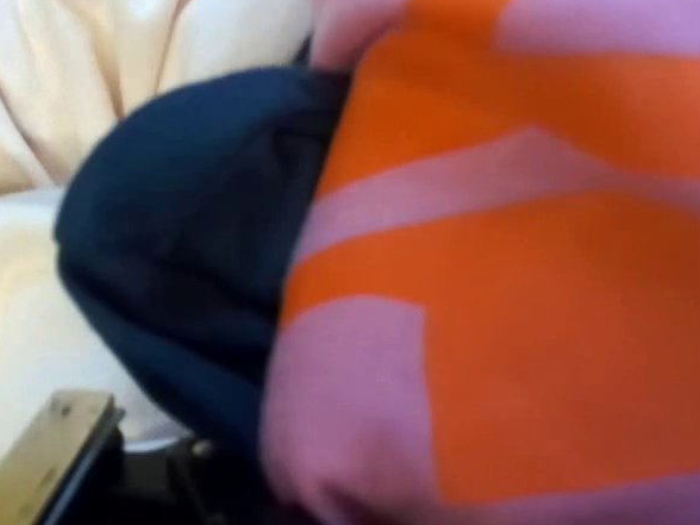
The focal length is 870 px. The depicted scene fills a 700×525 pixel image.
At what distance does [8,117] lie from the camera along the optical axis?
0.220 metres

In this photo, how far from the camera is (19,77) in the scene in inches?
8.59

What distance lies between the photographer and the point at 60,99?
218mm

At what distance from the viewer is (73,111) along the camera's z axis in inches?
8.58

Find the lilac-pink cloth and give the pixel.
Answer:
(549, 306)
